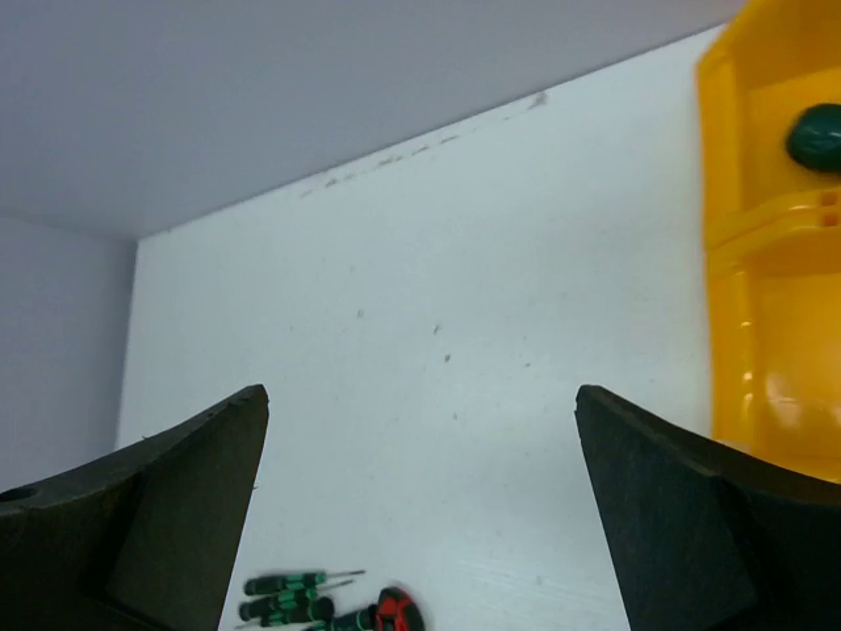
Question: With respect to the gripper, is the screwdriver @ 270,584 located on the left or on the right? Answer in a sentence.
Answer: Relative to the gripper, the screwdriver @ 270,584 is on the left.

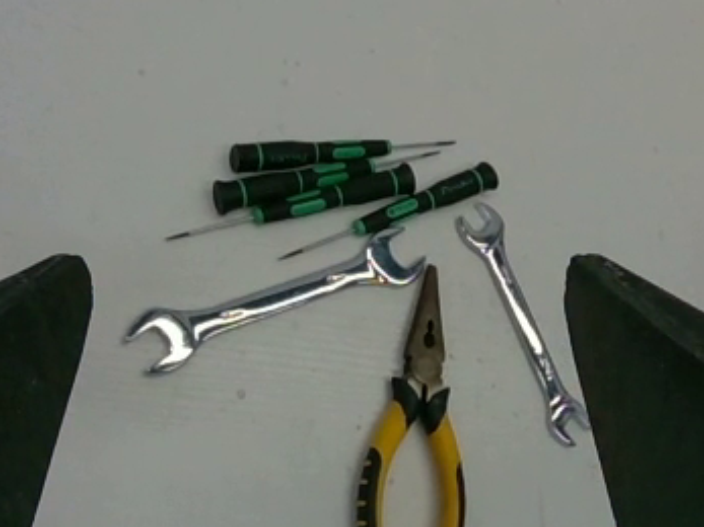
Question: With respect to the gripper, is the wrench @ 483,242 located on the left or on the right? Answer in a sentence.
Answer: Relative to the gripper, the wrench @ 483,242 is on the right.

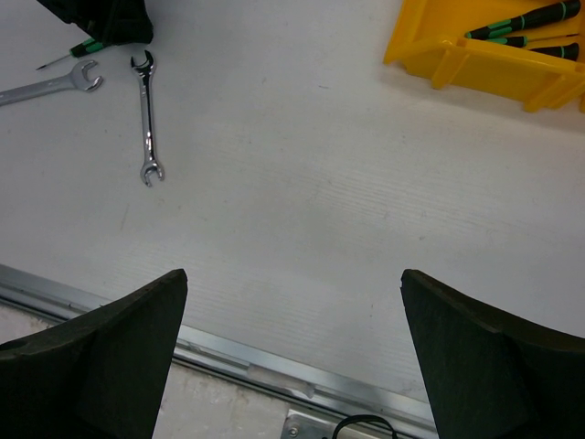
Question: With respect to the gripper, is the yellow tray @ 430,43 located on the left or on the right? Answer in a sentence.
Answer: Relative to the gripper, the yellow tray @ 430,43 is on the right.

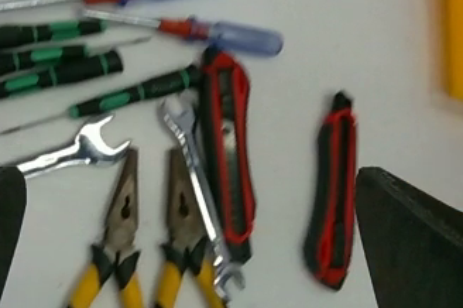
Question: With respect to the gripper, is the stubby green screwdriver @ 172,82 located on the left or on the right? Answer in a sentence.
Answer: Relative to the gripper, the stubby green screwdriver @ 172,82 is on the left.

